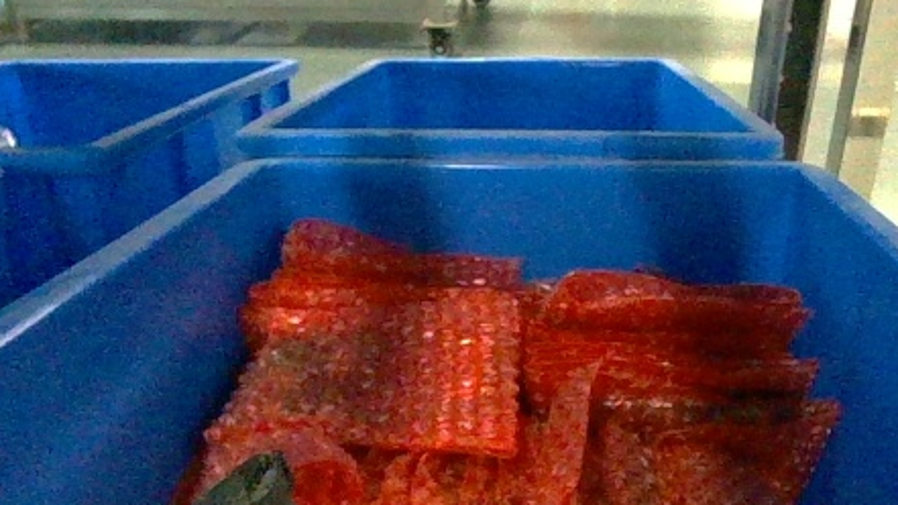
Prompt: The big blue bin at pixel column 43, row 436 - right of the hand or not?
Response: no

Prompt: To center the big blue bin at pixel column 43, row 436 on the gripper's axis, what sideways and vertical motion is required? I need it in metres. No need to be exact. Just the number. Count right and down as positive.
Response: (-0.18, 0.11)

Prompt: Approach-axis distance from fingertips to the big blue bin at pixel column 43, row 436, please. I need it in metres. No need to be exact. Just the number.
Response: 0.14

